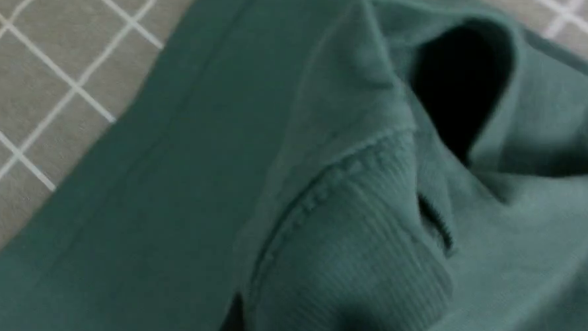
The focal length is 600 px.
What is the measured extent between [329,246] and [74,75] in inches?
9.88

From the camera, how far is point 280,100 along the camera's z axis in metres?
0.273

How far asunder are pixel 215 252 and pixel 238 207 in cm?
2.2

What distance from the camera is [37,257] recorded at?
0.270 meters

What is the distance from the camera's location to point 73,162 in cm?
28.4

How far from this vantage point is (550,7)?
0.904ft

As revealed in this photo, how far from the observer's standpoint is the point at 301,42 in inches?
10.99

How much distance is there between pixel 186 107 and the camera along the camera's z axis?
0.279 meters

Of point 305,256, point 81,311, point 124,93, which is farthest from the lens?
point 124,93

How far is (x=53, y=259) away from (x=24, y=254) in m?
0.015

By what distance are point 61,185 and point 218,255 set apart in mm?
85

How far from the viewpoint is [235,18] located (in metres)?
0.288

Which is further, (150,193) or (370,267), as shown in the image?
(150,193)

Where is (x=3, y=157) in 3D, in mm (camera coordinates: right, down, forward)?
(-143, -4, 291)

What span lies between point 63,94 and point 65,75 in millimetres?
10

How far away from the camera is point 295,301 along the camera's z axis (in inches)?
3.25

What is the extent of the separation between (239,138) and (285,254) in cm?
19.0

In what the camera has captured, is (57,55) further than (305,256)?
Yes

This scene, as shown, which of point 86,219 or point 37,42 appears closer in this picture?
point 86,219

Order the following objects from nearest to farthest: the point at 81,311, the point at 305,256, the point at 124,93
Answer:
the point at 305,256
the point at 81,311
the point at 124,93

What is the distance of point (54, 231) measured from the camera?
0.893ft

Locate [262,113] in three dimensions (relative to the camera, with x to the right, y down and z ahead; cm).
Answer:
(-1.4, -2.4, 27.3)

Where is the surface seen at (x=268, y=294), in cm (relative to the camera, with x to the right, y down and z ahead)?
(-0.4, 1.8, 8.4)
